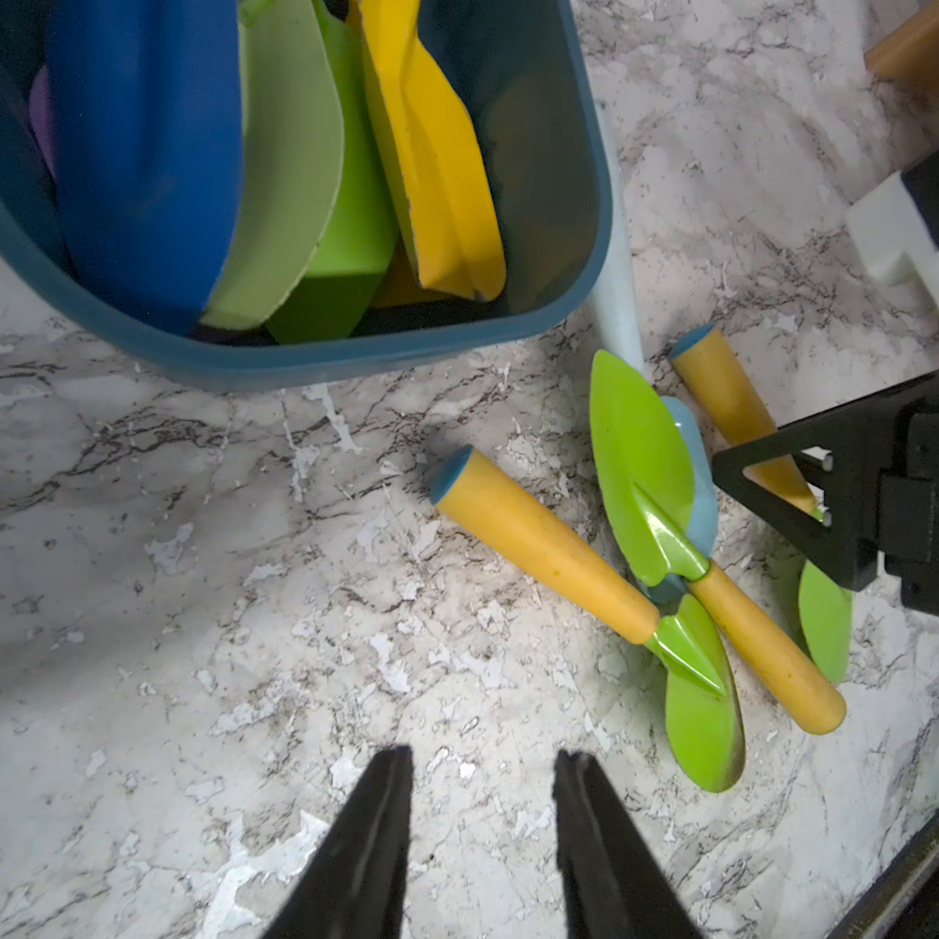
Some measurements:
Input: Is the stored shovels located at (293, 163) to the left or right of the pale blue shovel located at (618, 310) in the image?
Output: left
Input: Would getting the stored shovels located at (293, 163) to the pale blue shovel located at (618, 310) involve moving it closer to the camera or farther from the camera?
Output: farther
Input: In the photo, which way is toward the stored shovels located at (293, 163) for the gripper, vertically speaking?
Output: up
